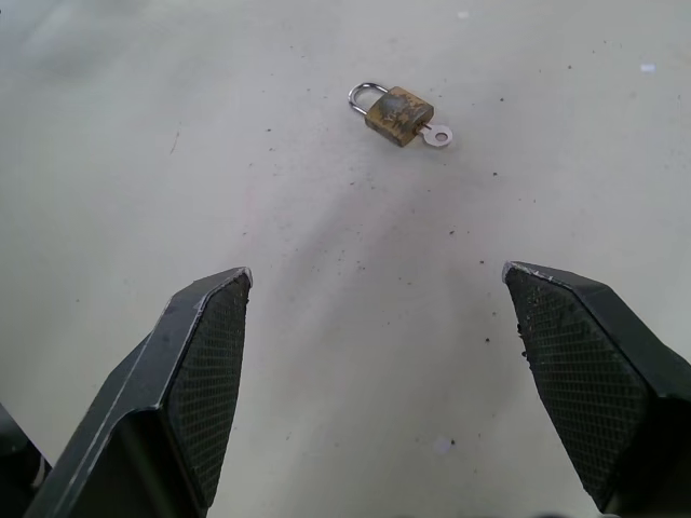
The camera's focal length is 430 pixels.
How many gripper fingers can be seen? Two gripper fingers
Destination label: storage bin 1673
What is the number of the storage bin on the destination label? The destination label gives storage bin number 1673.
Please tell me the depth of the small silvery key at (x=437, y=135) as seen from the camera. 16.8 cm.
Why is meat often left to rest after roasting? So it keeps more of its juices when cut.
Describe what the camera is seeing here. A worn brass-coloured padlock with a key in it lies on a pale, speckled surface, with two black gripper fingers in the foreground.
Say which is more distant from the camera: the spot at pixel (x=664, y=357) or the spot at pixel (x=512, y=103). The spot at pixel (x=512, y=103).
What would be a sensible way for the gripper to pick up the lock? Grip the body by its sides, avoiding the key.
